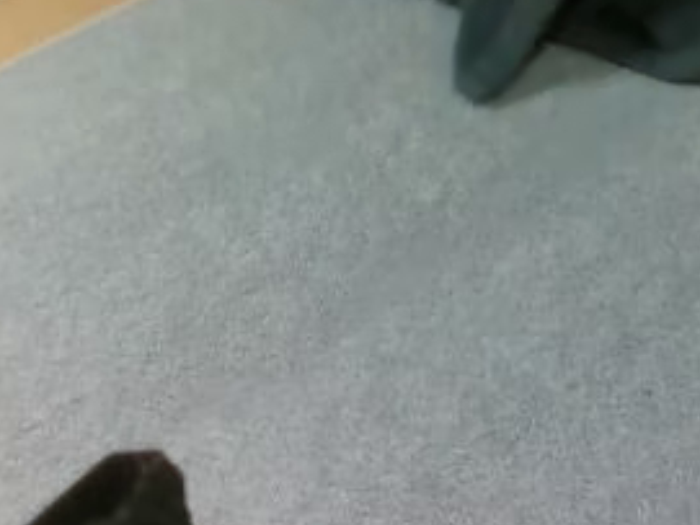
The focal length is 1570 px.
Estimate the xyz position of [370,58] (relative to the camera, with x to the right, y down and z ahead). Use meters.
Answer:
(0.008, -0.086, 0.664)

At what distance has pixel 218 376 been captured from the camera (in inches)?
22.06

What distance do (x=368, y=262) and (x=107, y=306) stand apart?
96mm

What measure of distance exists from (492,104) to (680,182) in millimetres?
90

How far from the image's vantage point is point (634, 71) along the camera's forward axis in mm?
632

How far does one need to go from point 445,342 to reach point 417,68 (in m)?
0.151

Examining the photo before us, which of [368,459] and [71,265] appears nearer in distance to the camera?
[368,459]

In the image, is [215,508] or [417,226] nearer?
[215,508]

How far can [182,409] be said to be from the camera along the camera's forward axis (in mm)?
553

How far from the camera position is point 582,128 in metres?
0.613

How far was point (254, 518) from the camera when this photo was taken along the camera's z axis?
51.6cm

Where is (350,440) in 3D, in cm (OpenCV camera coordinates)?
(0.0, 5.9, 53.0)

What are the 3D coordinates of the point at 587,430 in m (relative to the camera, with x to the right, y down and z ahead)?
(0.077, 0.055, 0.515)

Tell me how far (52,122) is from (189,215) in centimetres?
8.9

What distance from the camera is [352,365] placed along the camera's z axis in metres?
0.552

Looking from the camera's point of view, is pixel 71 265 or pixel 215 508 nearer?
pixel 215 508

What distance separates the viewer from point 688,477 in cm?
49.4

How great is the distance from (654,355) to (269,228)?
0.160 meters

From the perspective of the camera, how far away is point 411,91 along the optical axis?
0.645 m

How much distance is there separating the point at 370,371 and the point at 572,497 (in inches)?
3.48

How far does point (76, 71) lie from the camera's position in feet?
2.263
